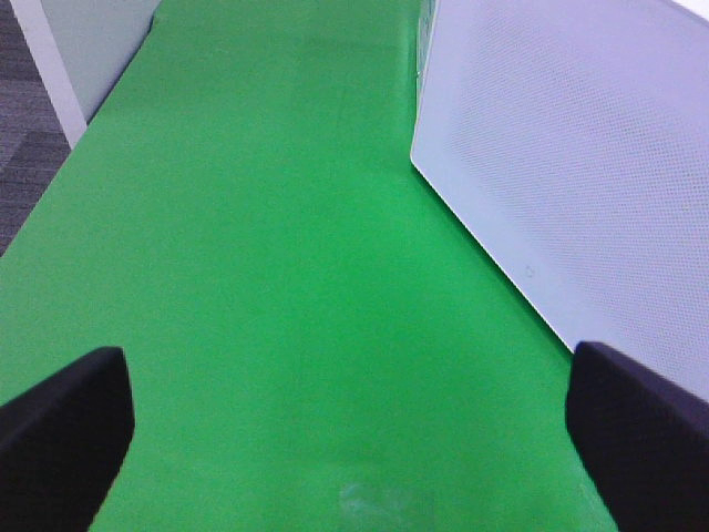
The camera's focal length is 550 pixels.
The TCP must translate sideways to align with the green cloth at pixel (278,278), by 5.8 centimetres left.
